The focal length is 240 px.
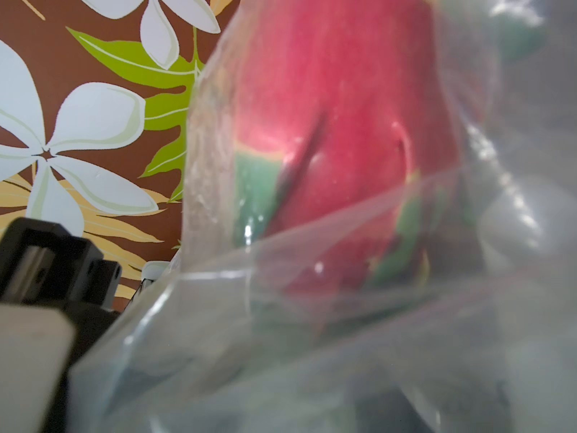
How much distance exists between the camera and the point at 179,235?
432 millimetres

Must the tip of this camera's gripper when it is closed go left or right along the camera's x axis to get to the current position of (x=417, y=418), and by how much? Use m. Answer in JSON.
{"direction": "right", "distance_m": 0.041}

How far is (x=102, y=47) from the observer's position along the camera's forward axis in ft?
0.959

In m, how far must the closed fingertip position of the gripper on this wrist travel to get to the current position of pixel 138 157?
0.365

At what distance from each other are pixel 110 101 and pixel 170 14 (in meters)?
0.126

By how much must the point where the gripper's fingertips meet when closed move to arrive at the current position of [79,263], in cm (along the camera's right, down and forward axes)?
(-10.5, -2.9, 2.5)

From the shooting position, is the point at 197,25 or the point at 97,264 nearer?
the point at 97,264

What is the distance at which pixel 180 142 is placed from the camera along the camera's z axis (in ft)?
1.203

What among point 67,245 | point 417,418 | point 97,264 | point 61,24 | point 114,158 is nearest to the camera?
point 417,418

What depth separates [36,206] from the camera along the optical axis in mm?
338

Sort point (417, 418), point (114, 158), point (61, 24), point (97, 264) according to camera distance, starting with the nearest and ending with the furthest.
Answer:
point (417, 418)
point (97, 264)
point (61, 24)
point (114, 158)

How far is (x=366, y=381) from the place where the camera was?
74 millimetres

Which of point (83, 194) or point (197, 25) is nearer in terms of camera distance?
point (197, 25)

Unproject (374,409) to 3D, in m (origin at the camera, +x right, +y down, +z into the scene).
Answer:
(0.024, 0.051, 0.068)

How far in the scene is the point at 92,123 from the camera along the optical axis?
0.320 metres

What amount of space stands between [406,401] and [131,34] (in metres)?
0.409

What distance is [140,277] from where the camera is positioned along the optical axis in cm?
44.0

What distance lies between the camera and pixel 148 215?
398 millimetres

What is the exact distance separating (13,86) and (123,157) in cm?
11.7

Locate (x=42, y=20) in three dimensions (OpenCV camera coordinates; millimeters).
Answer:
(-262, -195, 267)

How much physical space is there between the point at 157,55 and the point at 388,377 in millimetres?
391

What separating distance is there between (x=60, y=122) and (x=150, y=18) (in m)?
0.164

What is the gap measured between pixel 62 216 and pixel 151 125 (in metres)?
0.176

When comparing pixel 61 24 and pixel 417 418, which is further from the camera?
pixel 61 24

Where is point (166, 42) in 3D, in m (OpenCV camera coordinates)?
(-0.153, -0.205, 0.311)

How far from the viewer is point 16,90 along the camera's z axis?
0.929ft
